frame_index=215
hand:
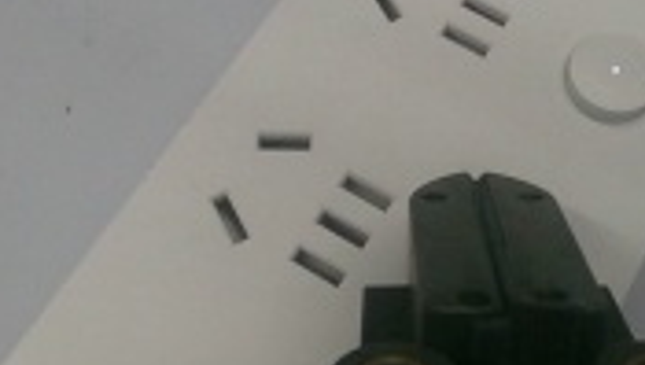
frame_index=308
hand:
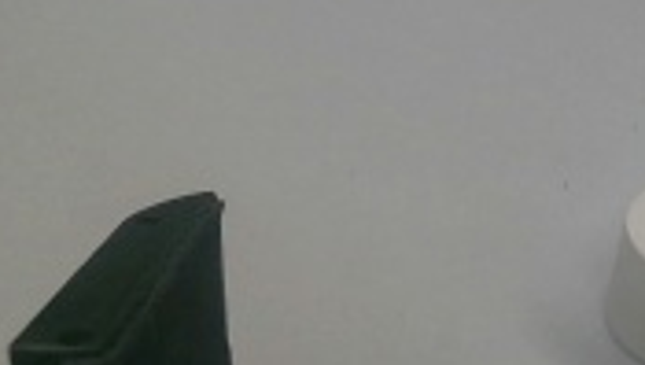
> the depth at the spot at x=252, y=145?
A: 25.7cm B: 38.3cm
A
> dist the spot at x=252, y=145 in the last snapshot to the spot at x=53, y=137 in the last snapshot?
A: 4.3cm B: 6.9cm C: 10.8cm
B
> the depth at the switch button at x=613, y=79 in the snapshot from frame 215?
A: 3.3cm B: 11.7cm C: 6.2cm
B
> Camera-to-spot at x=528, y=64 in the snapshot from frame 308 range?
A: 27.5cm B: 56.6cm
A
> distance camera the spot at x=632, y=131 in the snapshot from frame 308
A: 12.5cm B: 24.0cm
B
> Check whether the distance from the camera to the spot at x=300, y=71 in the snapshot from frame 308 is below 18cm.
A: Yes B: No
B
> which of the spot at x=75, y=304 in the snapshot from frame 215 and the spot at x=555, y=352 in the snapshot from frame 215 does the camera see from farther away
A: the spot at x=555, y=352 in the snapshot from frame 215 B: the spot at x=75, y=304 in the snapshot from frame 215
B
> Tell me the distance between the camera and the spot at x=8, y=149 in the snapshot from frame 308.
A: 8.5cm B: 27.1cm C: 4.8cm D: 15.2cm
B
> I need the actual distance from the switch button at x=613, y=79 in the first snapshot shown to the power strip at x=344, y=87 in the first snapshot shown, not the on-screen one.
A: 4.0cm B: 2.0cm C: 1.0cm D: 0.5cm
A
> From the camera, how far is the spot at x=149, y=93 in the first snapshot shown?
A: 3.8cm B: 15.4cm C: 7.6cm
B
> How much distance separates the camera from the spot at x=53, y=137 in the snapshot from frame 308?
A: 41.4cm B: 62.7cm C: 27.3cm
C
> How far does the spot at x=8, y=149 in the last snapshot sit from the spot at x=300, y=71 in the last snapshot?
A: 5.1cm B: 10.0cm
B
